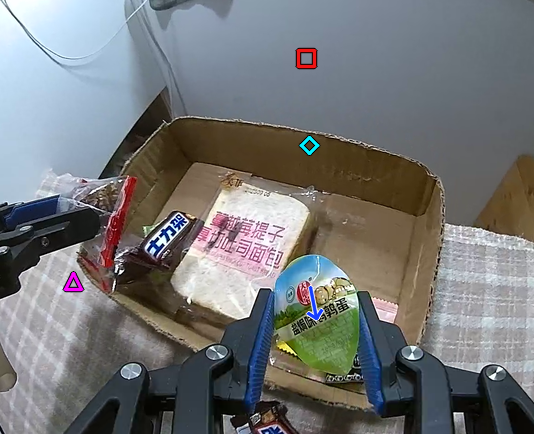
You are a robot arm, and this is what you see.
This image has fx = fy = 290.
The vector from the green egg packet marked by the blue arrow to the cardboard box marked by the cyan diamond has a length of 6.1 inches.
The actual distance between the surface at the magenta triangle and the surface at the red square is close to 22.7 inches.
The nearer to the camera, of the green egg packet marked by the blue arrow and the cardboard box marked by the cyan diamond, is the green egg packet.
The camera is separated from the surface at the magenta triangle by 10.7 inches.
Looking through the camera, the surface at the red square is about 21.4 inches away.
